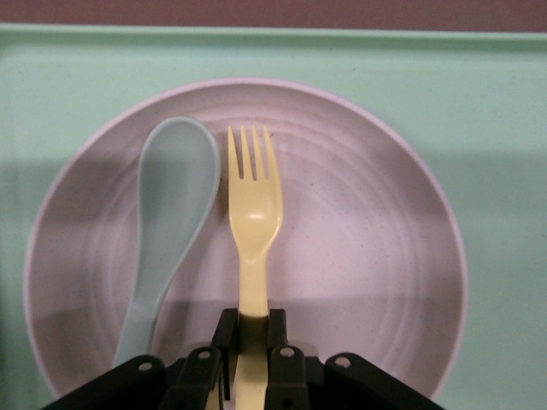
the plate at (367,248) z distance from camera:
0.173 m
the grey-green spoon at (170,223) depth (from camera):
0.157 m
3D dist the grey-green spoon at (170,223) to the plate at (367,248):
0.100 m
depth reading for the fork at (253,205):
0.158 m
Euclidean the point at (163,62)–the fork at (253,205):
0.085 m
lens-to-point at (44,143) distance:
0.166 m
